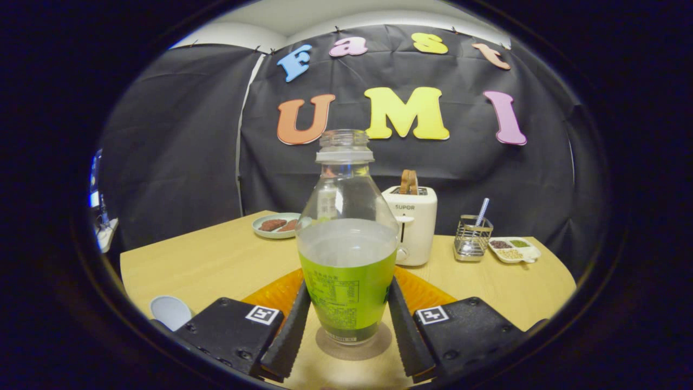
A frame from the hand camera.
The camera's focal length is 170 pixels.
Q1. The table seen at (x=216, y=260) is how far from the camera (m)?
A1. 0.292 m.

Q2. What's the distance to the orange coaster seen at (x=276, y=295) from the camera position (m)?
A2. The camera is 0.088 m from the orange coaster seen at (x=276, y=295).

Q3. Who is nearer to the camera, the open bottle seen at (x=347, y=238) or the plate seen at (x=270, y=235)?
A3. The open bottle is closer.

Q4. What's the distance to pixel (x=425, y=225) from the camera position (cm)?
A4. Roughly 30.1 cm from the viewpoint.

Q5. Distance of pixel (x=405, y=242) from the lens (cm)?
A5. That's 31.3 cm.

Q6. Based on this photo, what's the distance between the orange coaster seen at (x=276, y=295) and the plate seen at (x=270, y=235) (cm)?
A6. My estimate is 40.3 cm.

